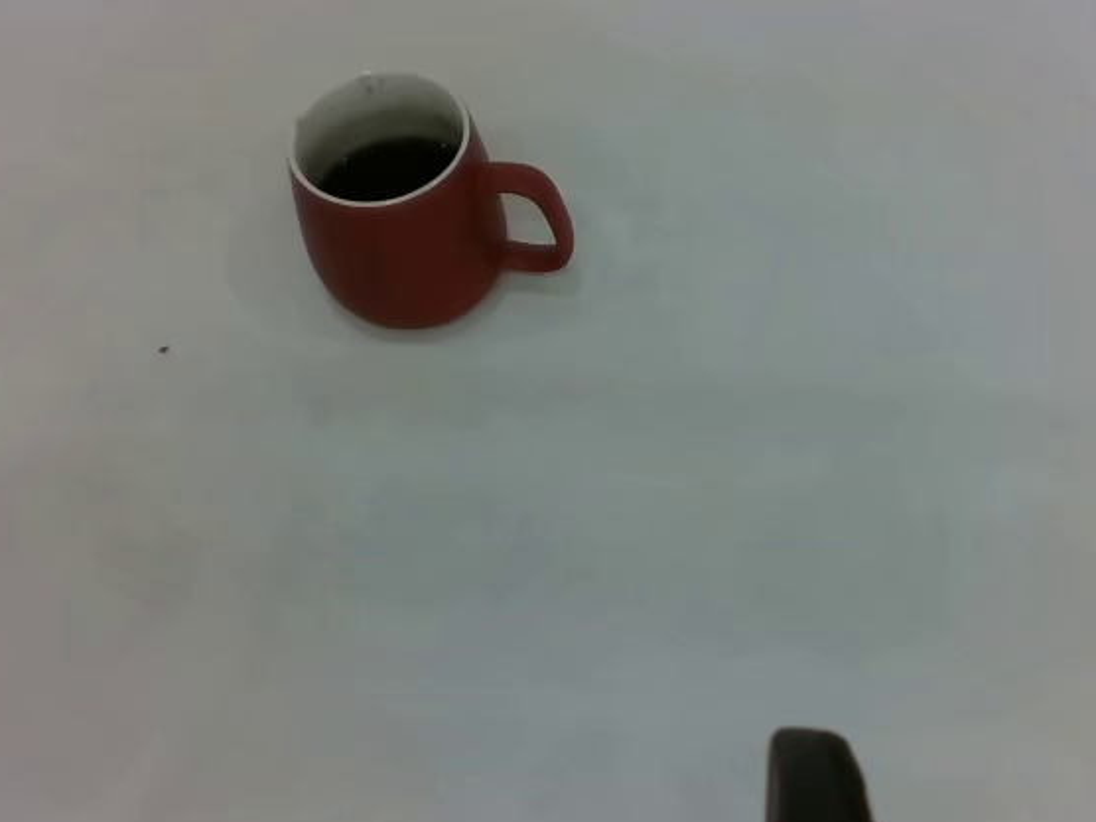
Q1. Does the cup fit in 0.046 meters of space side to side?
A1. No

